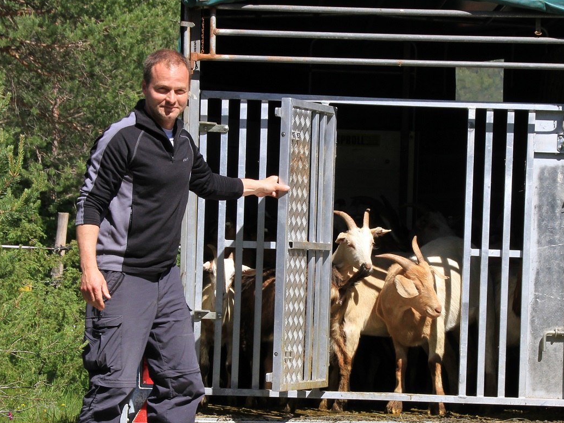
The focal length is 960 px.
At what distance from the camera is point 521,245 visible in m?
6.95

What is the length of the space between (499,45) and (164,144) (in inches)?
165

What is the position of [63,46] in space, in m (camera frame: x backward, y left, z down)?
(-15.62, 3.49, -2.64)

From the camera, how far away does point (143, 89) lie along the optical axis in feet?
15.3

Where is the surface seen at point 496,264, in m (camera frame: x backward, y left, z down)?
(-6.88, -1.56, 0.38)

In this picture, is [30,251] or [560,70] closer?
[560,70]

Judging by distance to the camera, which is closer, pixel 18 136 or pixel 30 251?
pixel 30 251

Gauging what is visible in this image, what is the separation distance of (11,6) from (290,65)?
7.93 metres

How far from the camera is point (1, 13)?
49.4 feet

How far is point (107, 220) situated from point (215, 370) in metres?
1.58

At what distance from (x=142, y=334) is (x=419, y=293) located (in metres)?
2.20

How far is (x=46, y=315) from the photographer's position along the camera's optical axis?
10261mm

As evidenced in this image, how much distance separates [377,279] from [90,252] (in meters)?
2.79

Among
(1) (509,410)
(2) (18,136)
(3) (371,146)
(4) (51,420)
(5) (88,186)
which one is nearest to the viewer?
(5) (88,186)

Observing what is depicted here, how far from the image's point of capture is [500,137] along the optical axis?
357 inches

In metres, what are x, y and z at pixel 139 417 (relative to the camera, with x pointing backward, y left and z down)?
(-5.30, 0.77, 1.11)

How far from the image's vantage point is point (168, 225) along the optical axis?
4.62 meters

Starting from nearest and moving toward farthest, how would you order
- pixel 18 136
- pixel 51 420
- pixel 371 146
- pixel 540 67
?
pixel 540 67 → pixel 51 420 → pixel 371 146 → pixel 18 136

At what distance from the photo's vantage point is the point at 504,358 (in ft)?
18.8

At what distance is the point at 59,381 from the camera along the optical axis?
8303 millimetres

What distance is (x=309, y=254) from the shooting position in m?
5.50

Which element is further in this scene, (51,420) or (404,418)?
(51,420)

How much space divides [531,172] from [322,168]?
1.25 metres
